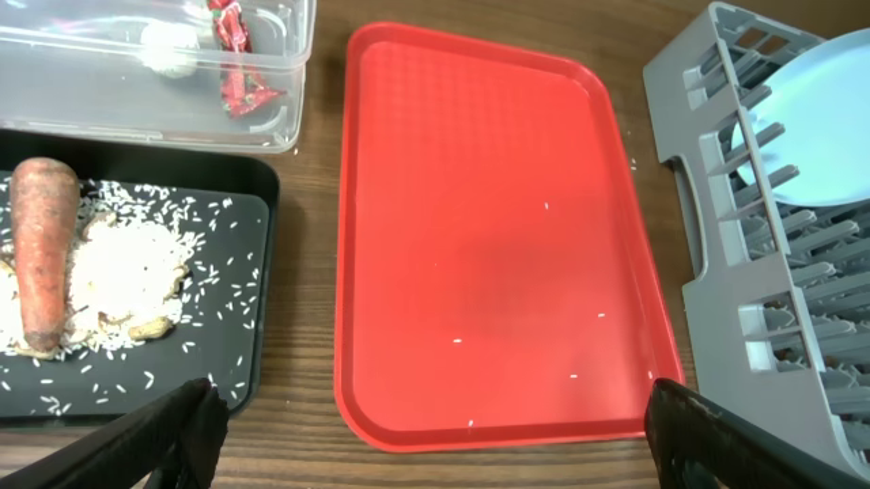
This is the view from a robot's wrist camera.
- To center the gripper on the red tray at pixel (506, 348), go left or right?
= right
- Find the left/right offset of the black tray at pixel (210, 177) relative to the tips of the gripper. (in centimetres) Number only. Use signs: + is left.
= +17.2
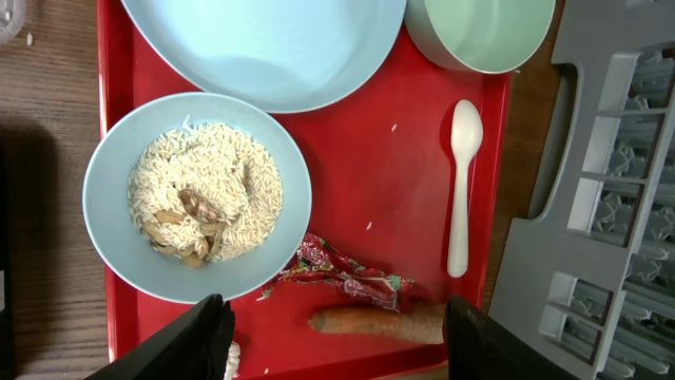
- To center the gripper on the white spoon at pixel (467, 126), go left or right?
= right
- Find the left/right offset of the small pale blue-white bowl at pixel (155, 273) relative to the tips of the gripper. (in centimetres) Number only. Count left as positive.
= +10.7
